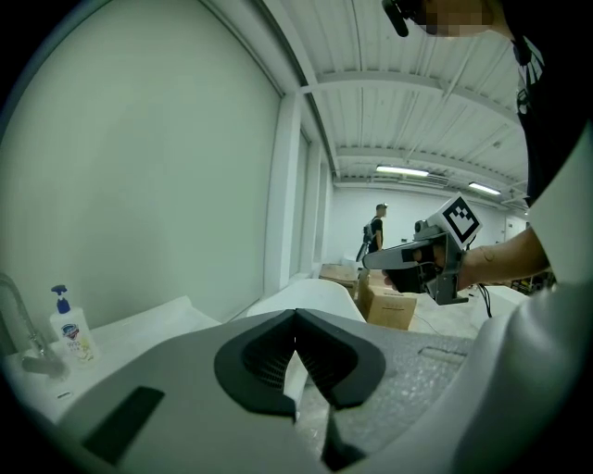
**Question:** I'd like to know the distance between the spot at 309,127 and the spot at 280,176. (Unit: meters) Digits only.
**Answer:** 1.268

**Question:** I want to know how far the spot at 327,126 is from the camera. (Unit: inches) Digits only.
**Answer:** 70.3

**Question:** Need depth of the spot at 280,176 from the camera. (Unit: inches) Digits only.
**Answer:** 47.2

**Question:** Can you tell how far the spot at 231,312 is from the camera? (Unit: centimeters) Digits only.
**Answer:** 88.4

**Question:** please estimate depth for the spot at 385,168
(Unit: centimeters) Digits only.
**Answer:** 256.3

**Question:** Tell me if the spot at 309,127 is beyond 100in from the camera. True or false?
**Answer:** false

